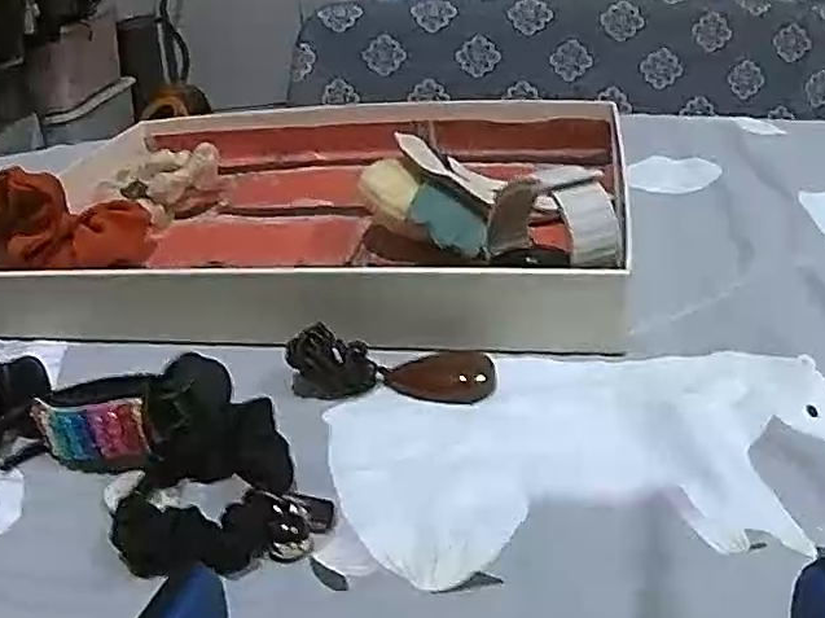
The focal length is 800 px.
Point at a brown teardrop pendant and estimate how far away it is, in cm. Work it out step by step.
Location: (450, 377)
Opposite edges: (384, 378), (496, 378)
Apparent size = 496 - 384 = 112 px
Physical size ~ 4.1 cm
Depth = focal length * physical size / apparent size = 800 * 4.1 / 112 = 29.3 cm
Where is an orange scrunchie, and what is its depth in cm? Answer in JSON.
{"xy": [62, 222], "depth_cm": 34.4}
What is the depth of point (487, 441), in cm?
25.5
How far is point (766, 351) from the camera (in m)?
0.29
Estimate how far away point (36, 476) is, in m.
0.24
